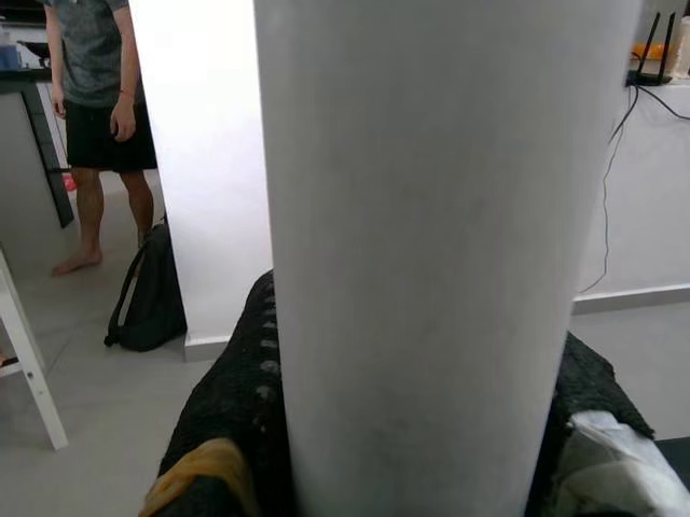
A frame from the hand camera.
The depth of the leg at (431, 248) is 5.1 cm.
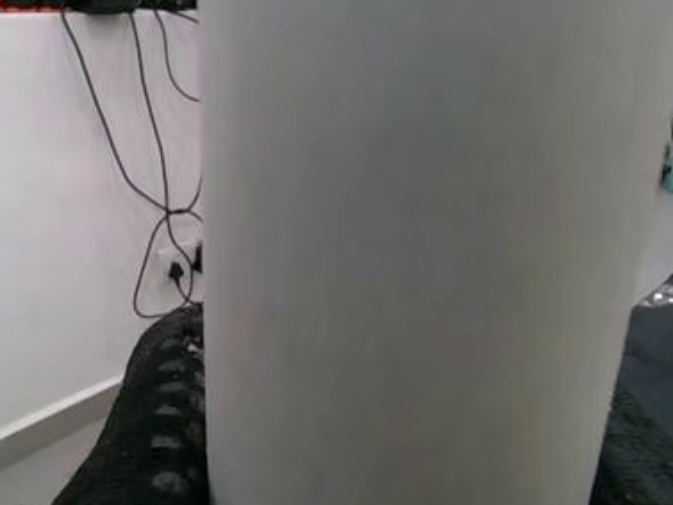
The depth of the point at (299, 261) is 5.4 cm.
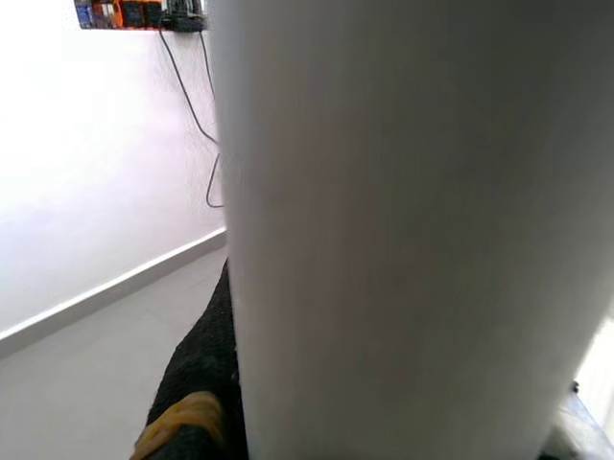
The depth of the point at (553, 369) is 6.0 cm.
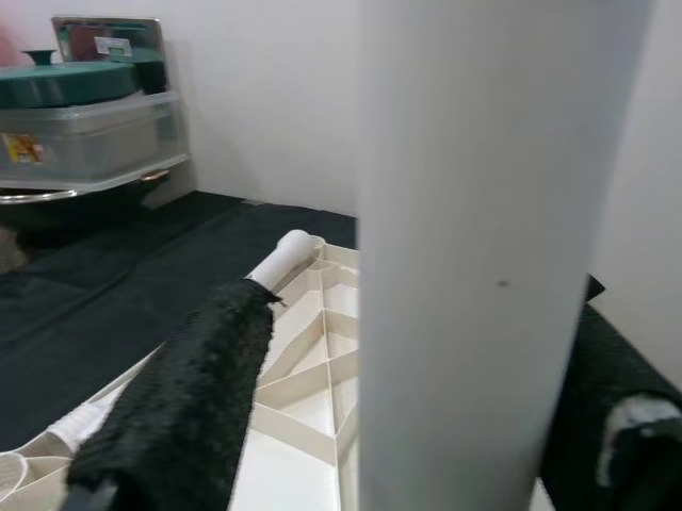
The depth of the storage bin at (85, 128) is 69.0 cm.
